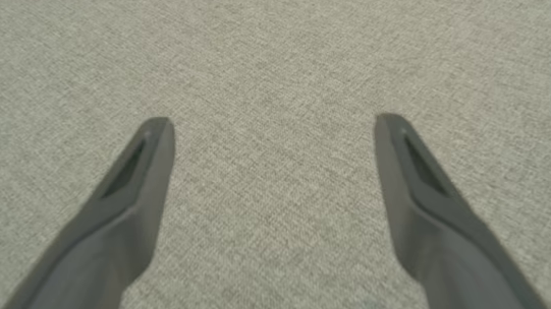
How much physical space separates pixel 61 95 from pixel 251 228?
0.396ft

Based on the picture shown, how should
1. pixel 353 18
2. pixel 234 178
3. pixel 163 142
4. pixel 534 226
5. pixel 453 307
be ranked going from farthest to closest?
pixel 353 18 → pixel 234 178 → pixel 534 226 → pixel 163 142 → pixel 453 307

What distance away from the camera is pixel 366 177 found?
18.1 cm

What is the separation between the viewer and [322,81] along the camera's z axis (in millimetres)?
216

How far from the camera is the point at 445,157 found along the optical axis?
0.598 ft

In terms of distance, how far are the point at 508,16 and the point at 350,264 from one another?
0.497 feet

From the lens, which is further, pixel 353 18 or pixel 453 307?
pixel 353 18

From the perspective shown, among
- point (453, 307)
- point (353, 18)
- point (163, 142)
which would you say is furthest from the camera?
point (353, 18)

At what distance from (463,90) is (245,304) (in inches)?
4.70

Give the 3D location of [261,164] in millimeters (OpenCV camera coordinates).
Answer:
(-6, 3, 190)

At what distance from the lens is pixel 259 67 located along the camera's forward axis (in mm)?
226

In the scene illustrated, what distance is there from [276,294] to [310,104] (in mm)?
81

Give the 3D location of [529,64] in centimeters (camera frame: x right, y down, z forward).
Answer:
(10.6, -3.8, 21.1)

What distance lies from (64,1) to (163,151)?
23.6cm

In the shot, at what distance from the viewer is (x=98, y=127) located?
21.4cm

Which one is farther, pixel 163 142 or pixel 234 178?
pixel 234 178

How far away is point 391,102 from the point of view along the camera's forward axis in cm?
20.3

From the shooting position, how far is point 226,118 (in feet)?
0.679

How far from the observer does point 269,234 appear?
0.561ft

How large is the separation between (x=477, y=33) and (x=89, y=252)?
0.208 meters

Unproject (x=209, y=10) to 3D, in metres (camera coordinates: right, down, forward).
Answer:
(-0.036, -0.077, 0.262)

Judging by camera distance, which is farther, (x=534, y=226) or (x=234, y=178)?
(x=234, y=178)

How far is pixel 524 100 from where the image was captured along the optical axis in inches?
7.78
